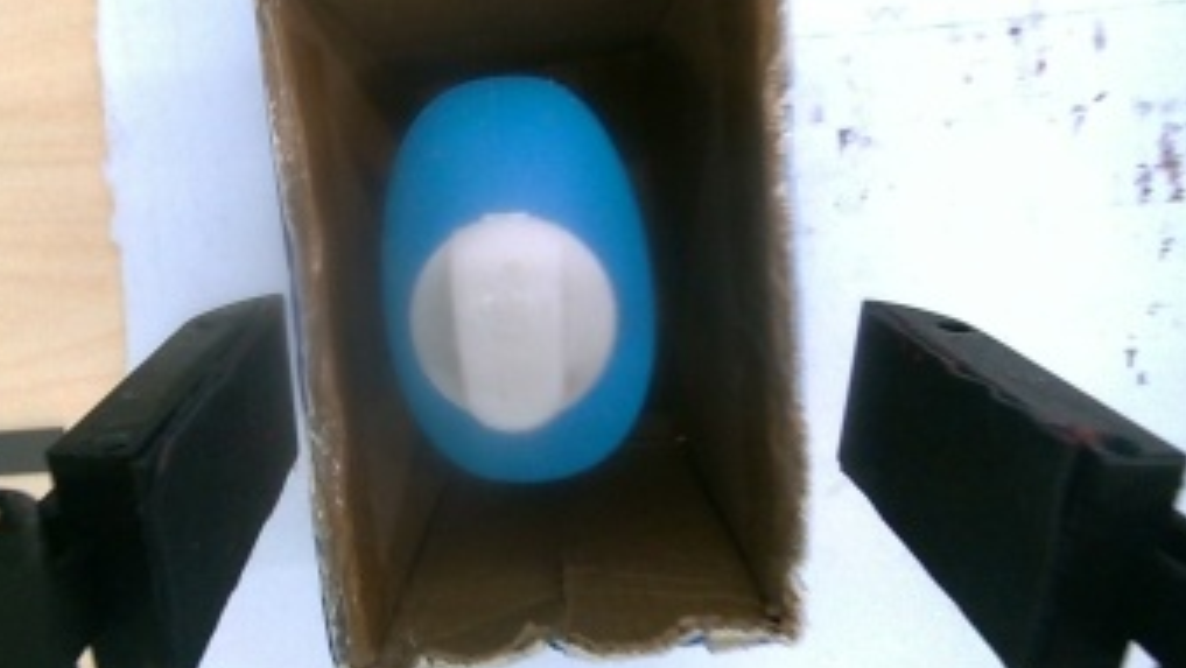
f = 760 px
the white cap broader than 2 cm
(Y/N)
Y
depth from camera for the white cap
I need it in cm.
12.0 cm
